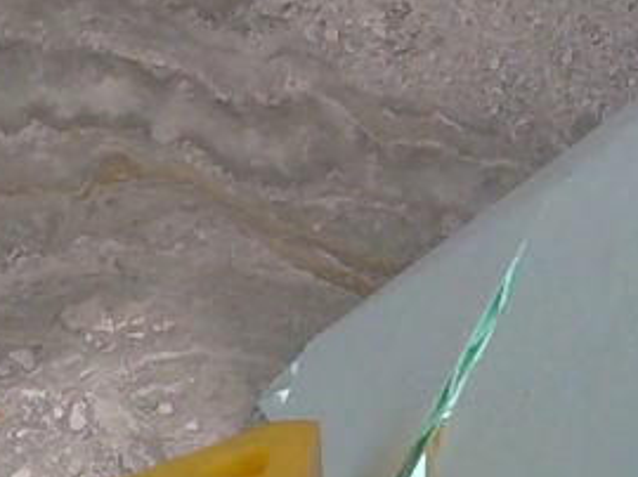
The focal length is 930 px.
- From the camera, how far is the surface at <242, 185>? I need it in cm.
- 22.4 cm
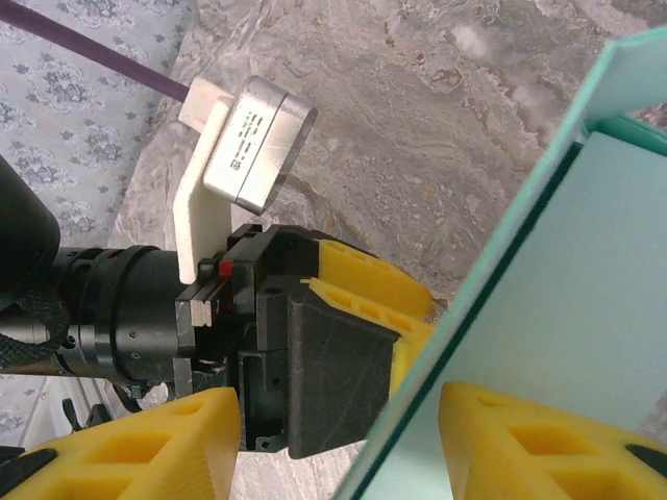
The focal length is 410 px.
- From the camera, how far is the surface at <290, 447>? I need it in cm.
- 14.1 cm
